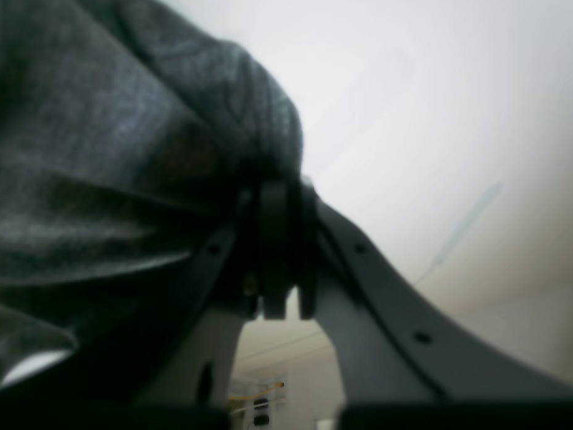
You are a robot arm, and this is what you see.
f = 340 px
[request] Need depth of the spot at (321, 408) from the camera.
[reply] 154.2 cm
[request] Need depth of the spot at (279, 71) from the camera.
[reply] 49.6 cm
[request] Need depth of the spot at (311, 103) from the camera.
[reply] 53.8 cm
[request] Need depth of the spot at (356, 171) from the camera.
[reply] 66.5 cm
